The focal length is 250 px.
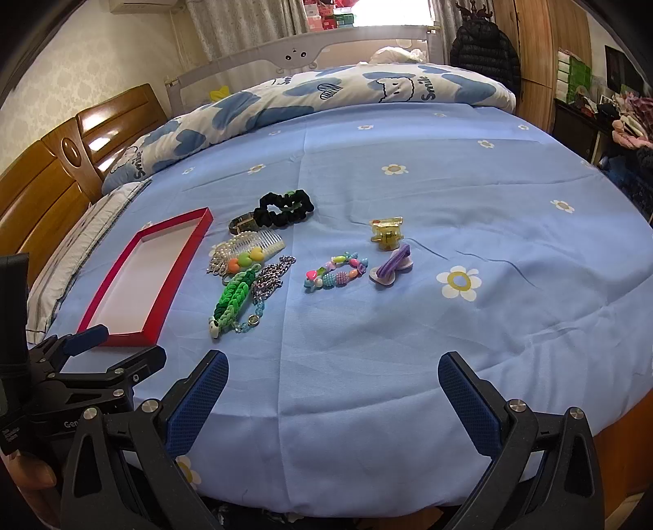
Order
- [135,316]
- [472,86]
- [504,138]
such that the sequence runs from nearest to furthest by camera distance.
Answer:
[135,316] → [504,138] → [472,86]

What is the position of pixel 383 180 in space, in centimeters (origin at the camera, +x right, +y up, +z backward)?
(9.0, 17.6, -41.1)

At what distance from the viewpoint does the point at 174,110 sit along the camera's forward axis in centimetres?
125.9

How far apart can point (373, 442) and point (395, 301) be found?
12.9 centimetres

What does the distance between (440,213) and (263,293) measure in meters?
0.261

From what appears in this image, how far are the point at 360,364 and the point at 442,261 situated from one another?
14.6cm

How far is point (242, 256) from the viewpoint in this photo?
30.4 centimetres

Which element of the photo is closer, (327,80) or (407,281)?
(407,281)

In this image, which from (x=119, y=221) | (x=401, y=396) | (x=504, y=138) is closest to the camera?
(x=401, y=396)

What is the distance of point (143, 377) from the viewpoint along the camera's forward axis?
123mm

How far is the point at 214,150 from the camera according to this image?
784 mm

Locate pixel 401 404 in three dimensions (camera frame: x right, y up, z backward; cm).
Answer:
(5.3, -9.4, -16.9)

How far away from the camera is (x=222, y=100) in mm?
796

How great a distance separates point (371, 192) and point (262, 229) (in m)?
0.184

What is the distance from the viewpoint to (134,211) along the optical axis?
59.8cm

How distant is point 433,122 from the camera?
0.622 metres

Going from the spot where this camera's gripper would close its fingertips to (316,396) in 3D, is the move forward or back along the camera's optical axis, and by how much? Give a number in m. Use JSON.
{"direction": "forward", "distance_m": 0.054}

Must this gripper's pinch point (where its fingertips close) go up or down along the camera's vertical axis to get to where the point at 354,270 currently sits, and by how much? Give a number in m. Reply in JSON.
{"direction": "up", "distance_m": 0.047}

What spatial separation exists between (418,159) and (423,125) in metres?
0.281

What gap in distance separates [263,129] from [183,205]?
1.713ft

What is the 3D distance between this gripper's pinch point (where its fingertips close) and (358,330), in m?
0.094

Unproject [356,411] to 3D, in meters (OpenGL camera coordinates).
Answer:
(0.019, -0.099, -0.171)

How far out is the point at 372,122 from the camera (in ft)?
2.203

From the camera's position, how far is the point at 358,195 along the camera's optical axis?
38.8 cm

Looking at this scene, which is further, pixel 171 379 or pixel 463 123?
pixel 463 123

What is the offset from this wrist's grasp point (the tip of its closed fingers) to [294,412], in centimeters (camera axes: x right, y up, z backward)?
(-3.1, -6.8, -4.7)
